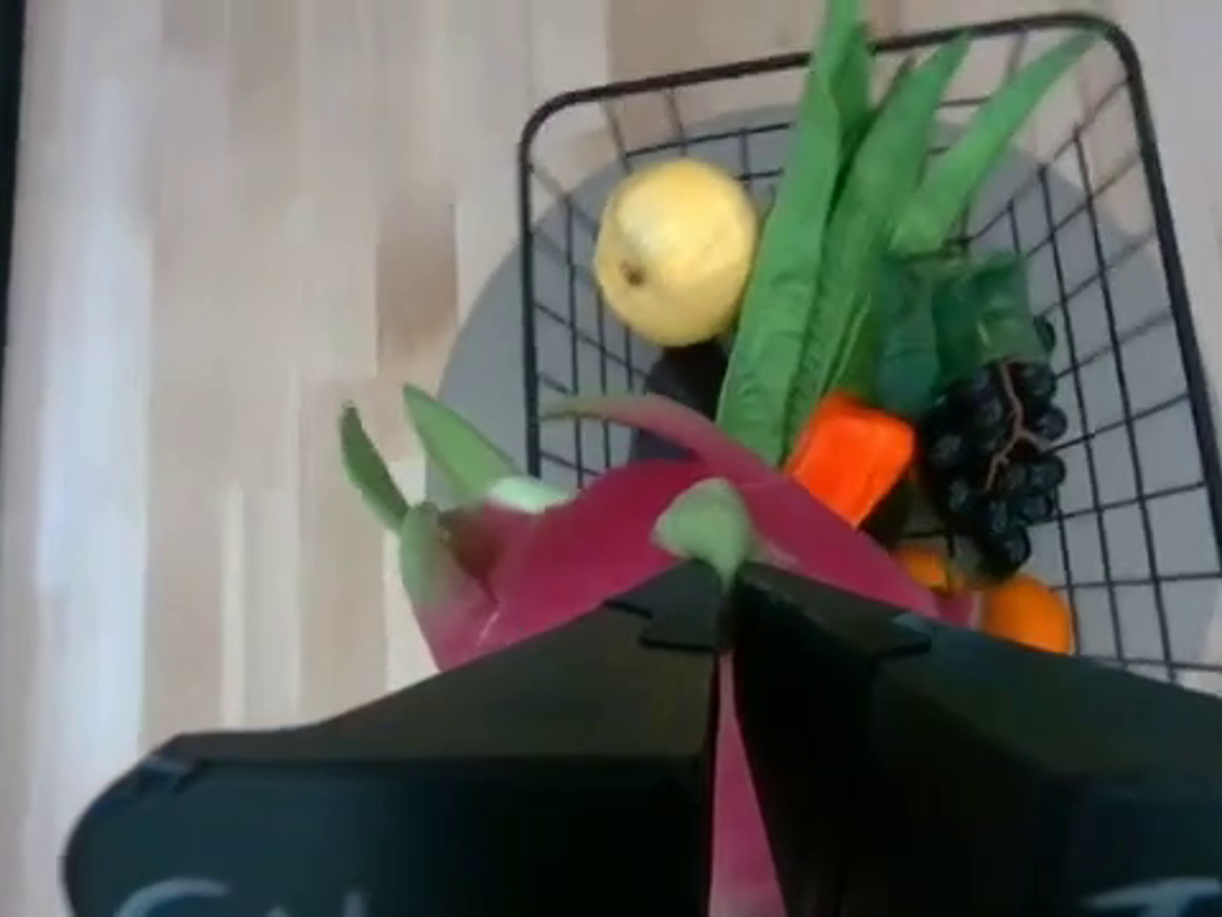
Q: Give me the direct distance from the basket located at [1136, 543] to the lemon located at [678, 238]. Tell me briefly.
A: approx 10.0in
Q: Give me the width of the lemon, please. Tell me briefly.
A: Around 2.4in, I'd say.
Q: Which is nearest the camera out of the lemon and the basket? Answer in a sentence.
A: The lemon is closest.
